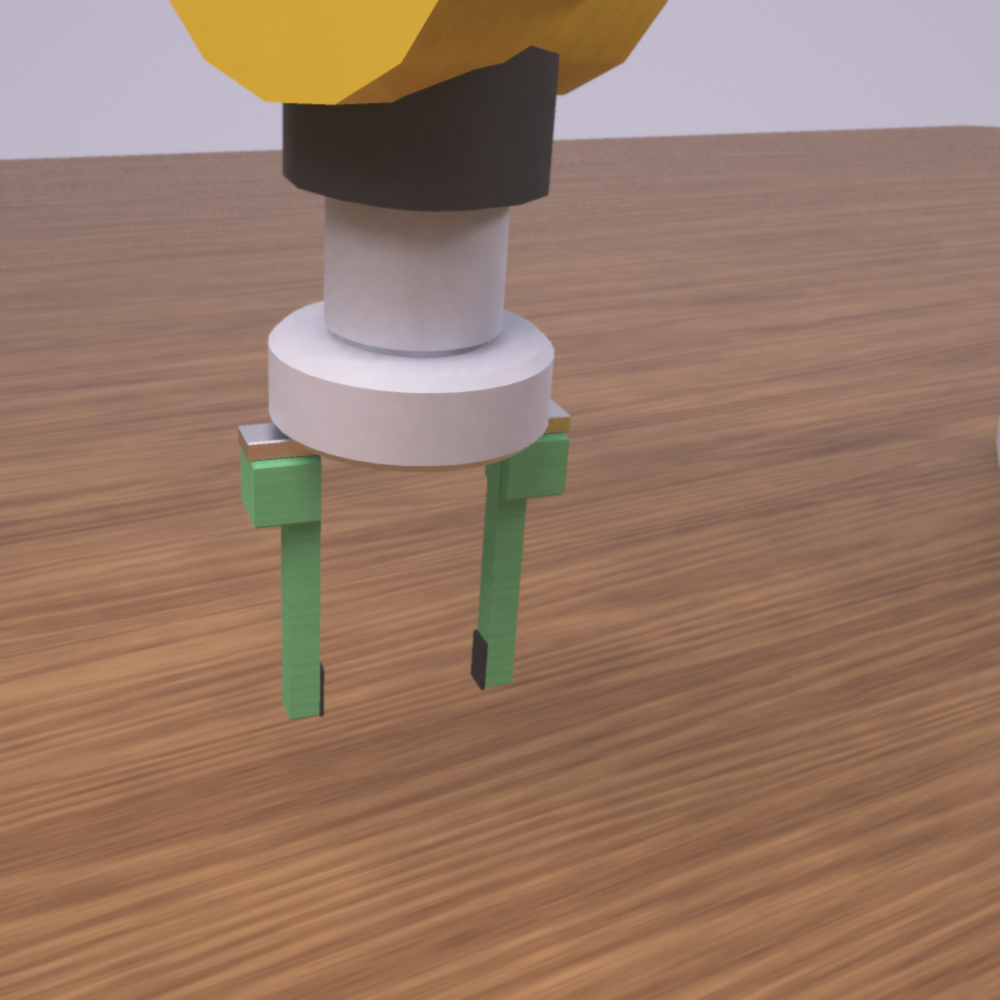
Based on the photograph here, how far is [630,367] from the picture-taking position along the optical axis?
50.69 inches

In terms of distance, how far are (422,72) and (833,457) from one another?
29.35 inches

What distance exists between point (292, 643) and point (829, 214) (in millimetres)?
2356

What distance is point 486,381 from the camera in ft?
1.164

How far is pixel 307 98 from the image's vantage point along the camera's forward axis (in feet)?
1.009

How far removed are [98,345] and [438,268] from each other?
1119mm

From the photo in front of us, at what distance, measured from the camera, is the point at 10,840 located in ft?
1.661

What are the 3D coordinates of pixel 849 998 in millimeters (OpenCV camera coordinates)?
(113, 161, 421)

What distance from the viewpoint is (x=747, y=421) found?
43.09 inches

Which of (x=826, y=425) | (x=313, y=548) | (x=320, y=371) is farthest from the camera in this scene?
(x=826, y=425)

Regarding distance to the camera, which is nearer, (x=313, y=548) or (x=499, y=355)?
(x=499, y=355)

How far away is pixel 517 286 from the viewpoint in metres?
1.750

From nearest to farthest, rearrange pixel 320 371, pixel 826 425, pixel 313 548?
pixel 320 371, pixel 313 548, pixel 826 425

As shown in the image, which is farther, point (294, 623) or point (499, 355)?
point (294, 623)

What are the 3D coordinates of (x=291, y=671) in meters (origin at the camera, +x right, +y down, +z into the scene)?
(-0.066, 0.054, 0.412)

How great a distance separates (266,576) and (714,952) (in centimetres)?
40.0

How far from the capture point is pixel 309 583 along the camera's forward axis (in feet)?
1.316

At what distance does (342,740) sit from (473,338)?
271 millimetres

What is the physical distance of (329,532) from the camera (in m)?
0.837

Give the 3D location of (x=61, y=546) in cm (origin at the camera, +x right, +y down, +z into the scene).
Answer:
(-27.3, 2.9, 81.3)

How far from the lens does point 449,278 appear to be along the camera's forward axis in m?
0.353

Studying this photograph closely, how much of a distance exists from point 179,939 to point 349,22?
0.311 meters

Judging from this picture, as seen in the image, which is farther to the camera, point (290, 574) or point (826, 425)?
point (826, 425)
